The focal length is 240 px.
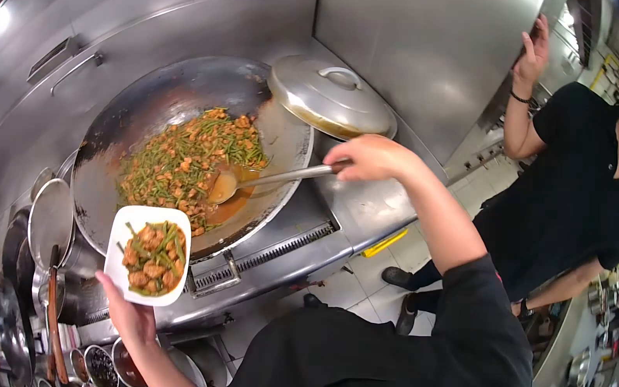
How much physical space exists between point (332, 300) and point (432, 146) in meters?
1.13

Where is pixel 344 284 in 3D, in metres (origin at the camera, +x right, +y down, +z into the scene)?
(0.226, 0.587, 1.456)

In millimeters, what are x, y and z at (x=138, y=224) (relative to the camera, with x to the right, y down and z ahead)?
(-285, 50, 323)

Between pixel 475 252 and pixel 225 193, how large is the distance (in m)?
0.58

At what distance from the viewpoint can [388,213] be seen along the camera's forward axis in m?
0.78

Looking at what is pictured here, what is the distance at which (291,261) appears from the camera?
68.1 centimetres

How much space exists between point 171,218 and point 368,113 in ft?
1.85

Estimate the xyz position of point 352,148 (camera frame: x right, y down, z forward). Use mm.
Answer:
(65, -69, 360)

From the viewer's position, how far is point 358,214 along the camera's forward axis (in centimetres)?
77.2

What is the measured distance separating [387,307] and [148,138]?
1598 millimetres

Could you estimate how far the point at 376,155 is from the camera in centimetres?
33.6

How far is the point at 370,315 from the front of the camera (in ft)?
4.51

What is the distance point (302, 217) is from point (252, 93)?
45.0 cm

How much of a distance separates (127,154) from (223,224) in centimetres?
45.1

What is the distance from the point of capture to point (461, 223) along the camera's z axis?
292 mm

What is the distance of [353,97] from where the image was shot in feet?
2.10

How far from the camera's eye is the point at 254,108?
73.9 centimetres

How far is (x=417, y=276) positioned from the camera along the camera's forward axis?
1.42m
